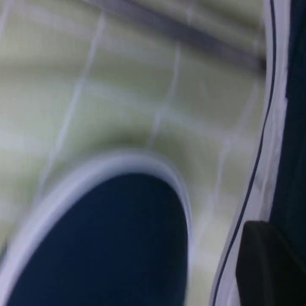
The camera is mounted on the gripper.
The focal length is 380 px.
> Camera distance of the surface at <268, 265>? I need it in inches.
3.7 inches.
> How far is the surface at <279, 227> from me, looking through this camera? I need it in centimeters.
11.1 centimeters.
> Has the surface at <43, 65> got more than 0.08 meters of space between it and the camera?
Yes.
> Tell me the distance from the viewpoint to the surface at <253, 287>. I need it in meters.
0.101 meters.
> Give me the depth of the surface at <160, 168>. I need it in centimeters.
21.6 centimeters.
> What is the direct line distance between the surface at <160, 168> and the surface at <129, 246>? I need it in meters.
0.046 meters.
